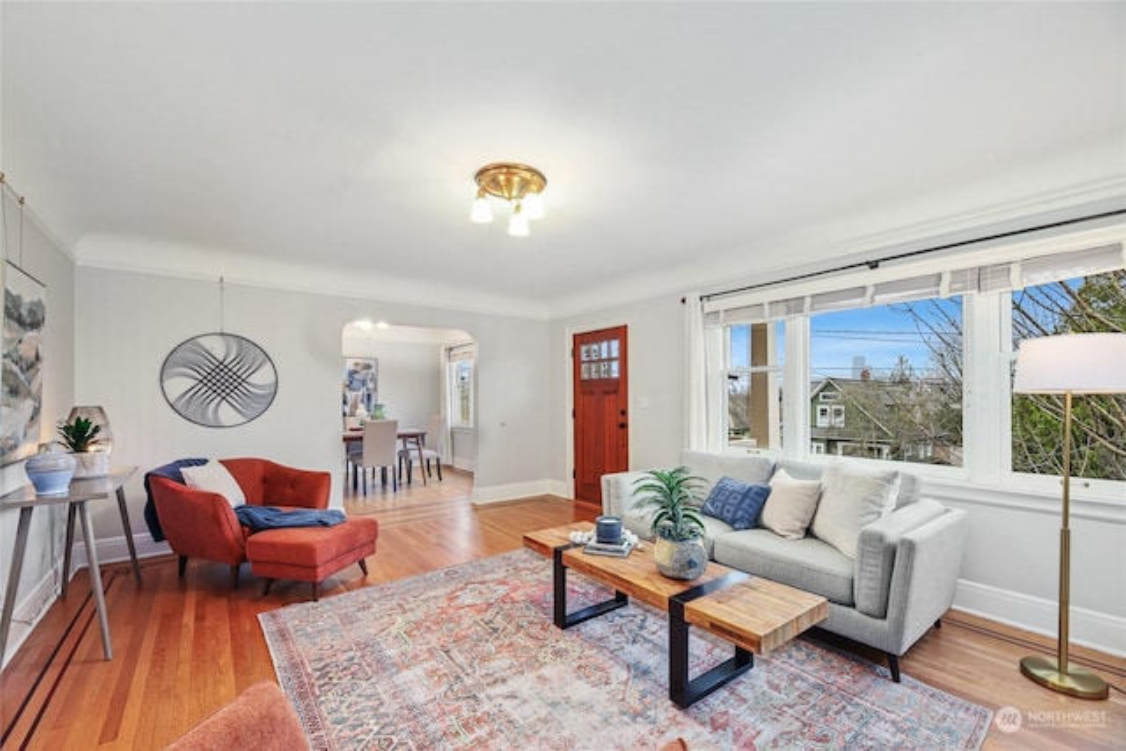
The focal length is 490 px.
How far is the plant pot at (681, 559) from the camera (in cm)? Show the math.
Opposite edges: (653, 556), (708, 557)
Real span ≈ 23.9 cm
Apparent span = √((708 - 653)² + (557 - 556)²) = 55 px
Depth = focal length · real span / apparent span = 490 · 23.9 / 55 = 212.9 cm
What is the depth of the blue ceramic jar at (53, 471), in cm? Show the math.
Opposite edges: (25, 470), (75, 470)
Real span ≈ 23.3 cm
Apparent span = 75 - 25 = 50 px
Depth = focal length · real span / apparent span = 490 · 23.3 / 50 = 228.3 cm
